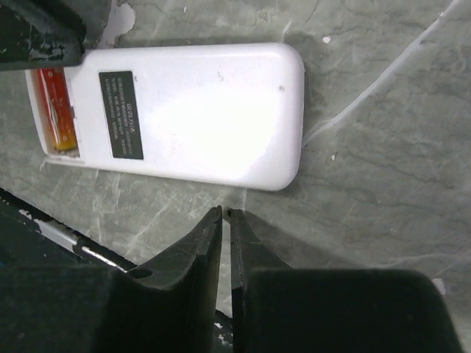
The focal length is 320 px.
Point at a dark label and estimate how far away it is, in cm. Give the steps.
Location: (116, 81)
Edges: (115, 72), (127, 158)
Span in pixels = √((127 − 115)² + (158 − 72)²) = 87 px
True span ≈ 3.6 cm
Depth = focal length × true span / span in pixels = 320 × 3.6 / 87 = 13.2 cm
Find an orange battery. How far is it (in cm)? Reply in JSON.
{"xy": [51, 80], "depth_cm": 14.2}
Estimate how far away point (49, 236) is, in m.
0.208
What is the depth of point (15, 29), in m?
0.112
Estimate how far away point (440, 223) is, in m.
0.122
